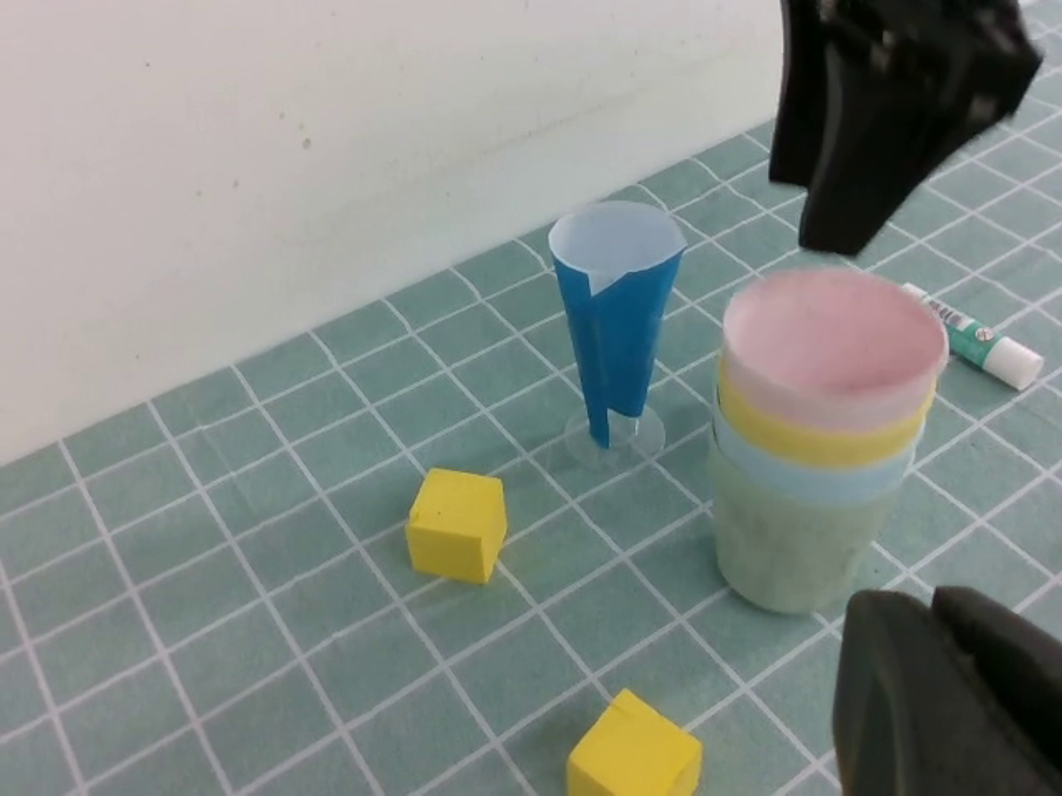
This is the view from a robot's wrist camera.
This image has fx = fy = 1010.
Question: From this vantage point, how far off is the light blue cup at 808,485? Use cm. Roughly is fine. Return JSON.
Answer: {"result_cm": 37}

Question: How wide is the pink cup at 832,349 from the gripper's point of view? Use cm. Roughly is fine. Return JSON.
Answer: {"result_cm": 7}

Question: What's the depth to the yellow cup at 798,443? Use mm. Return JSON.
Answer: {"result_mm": 354}

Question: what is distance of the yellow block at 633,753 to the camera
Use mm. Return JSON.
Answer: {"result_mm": 368}

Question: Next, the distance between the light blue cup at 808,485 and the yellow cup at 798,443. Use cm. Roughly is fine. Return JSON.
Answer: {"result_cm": 2}

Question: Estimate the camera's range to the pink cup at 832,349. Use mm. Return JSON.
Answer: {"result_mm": 353}

